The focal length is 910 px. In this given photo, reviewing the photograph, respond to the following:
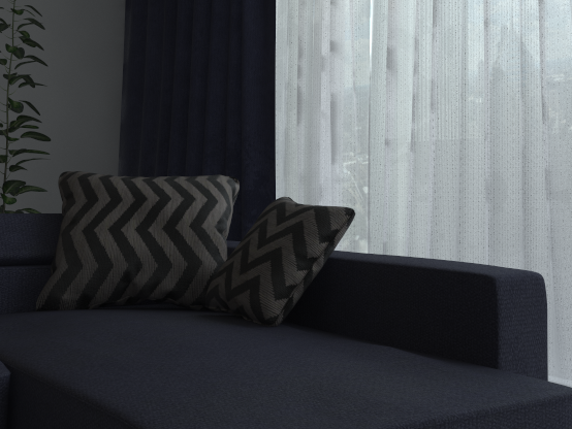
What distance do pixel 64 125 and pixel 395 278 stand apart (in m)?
3.21

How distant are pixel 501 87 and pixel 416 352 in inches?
41.3

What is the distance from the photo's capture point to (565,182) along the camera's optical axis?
268 cm

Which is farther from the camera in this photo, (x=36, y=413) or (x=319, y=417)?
(x=36, y=413)

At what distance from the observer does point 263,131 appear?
403 cm

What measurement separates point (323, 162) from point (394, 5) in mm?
749

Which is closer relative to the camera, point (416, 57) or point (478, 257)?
point (478, 257)

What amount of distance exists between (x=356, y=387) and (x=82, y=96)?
374cm

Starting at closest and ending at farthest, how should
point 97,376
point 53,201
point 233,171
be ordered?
point 97,376 < point 233,171 < point 53,201

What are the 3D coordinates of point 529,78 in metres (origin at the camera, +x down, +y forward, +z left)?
(-0.42, 2.78, -0.76)

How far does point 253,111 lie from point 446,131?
1.19 metres

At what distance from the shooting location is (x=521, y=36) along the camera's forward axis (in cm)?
279

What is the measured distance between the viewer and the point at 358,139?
139 inches

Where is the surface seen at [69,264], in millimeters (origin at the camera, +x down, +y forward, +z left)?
(144, 2889, 649)

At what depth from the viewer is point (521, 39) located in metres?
2.79

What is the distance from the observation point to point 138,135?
202 inches

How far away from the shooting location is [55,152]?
509cm

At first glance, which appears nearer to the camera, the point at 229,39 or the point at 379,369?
the point at 379,369

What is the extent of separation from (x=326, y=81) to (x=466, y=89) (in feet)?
2.73

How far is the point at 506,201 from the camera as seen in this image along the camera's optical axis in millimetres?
2888

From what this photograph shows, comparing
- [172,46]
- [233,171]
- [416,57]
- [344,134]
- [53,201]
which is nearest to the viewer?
[416,57]

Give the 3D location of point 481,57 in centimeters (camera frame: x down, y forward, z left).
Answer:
(-53, 301, -66)

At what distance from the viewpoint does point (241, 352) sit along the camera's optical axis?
206 cm
